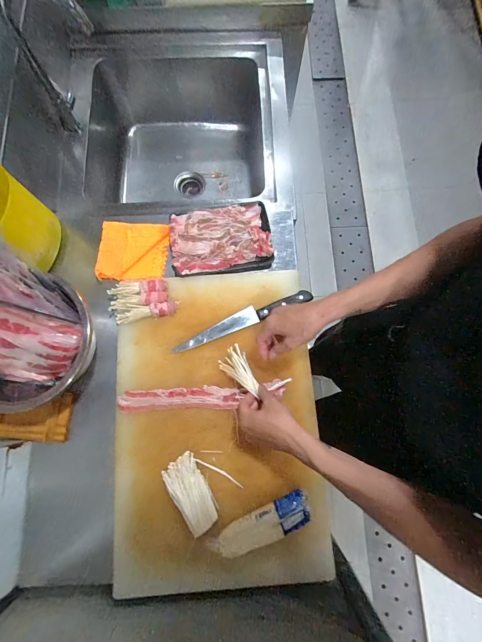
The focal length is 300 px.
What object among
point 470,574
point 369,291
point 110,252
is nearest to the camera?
point 470,574

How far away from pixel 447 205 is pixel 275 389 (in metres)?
1.480

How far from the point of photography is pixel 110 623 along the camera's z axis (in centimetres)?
48.1

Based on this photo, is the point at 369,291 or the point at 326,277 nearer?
the point at 369,291

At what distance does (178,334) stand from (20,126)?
0.626 metres

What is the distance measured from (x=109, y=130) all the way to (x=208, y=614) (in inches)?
53.49

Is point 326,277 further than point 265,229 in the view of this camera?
Yes

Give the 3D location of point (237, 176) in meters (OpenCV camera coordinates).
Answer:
(-0.011, -0.531, 1.084)

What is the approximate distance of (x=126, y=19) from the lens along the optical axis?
84.0 centimetres

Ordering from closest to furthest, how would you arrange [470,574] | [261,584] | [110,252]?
[470,574]
[261,584]
[110,252]

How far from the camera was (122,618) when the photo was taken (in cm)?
48.5

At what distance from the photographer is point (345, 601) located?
19.74 inches

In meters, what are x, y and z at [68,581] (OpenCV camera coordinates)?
(-0.321, 0.486, 0.550)

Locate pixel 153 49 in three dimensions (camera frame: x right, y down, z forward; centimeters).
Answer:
(-26.4, -81.3, 88.4)

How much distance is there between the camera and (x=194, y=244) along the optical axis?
25.73 inches

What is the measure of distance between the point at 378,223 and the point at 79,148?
137.7 cm

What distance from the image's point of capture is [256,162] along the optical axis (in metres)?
1.092

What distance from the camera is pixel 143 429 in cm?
58.0

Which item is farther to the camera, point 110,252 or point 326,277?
point 326,277

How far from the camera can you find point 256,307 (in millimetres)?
634

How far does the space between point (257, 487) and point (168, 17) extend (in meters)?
1.243

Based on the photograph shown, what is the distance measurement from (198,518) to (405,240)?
5.276 ft

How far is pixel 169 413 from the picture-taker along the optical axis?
1.917 ft
